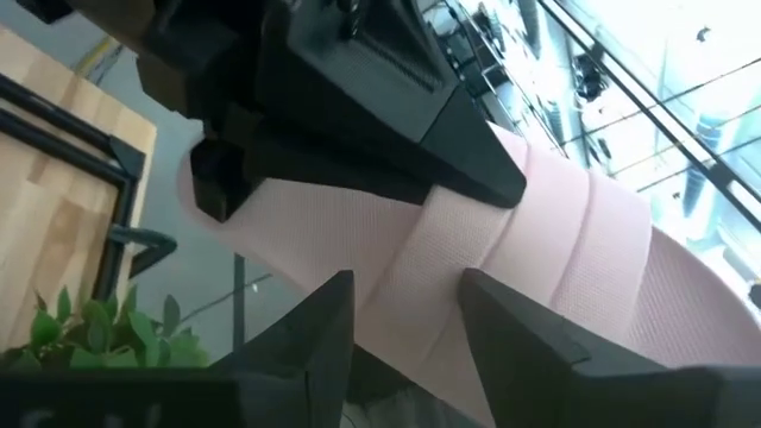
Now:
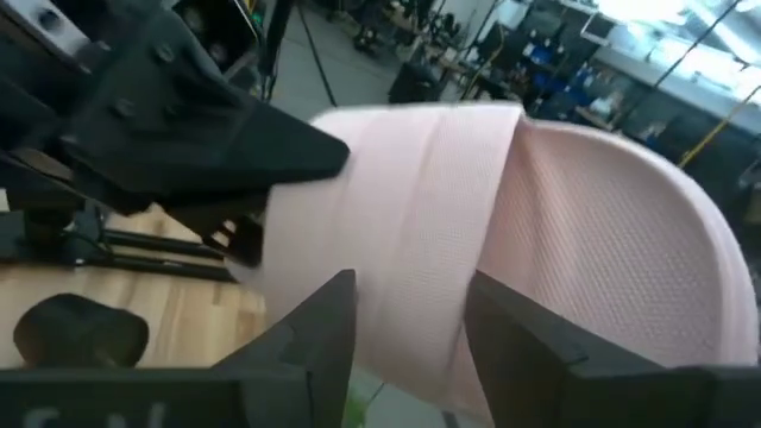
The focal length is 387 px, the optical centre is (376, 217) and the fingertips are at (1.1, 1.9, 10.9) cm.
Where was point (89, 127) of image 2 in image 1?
out of view
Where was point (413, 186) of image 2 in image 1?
[573, 244]
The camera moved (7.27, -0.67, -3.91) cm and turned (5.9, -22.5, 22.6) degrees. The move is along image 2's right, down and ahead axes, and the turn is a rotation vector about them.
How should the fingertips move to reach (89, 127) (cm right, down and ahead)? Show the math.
Match in image 1: out of view, so can't triangulate
Estimated depth ≈ 11.2 cm
Right of the camera = (x − centre x) × depth ÷ focal length = (89 − 376) × 11.2 ÷ 387 = -8.3 cm
Down from the camera = (y − centre y) × depth ÷ focal length = (127 − 217) × 11.2 ÷ 387 = -2.6 cm
Offset = (right, down, depth) − fingertips = (-8.3, -2.6, 11.2) − (1.1, 1.9, 10.9) = (-9.4, -4.5, 0.3) cm
Between the fingers? no
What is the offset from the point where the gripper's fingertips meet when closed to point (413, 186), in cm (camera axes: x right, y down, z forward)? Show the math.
Match in image 1: (573, 244)
Lens distortion: small
With the camera's turn undone = (573, 244) rotated by (-5.9, 22.5, -22.6) degrees = (827, 156)
Parallax in x = 827 − 413 = 414 px
Pixels from centre = 827 − 376 = 451 px
Depth = (focal length × move right − pixels from centre × move ahead) ÷ parallax = (387 × 7.27 − 451 × (-3.91)) ÷ 414 = (2813.49 − (-1763.41)) ÷ 414 = 4576.9 ÷ 414 = 11.1 cm
Right of the camera = (x − centre x) × depth ÷ focal length = (413 − 376) × 11.1 ÷ 387 = 1.1 cm
Down from the camera = (y − centre y) × depth ÷ focal length = (186 − 217) × 11.1 ÷ 387 = -0.9 cm
Offset = (right, down, depth) − fingertips = (1.1, -0.9, 11.1) − (1.1, 1.9, 10.9) = (0.0, -2.8, 0.2) cm
Between the fingers? no
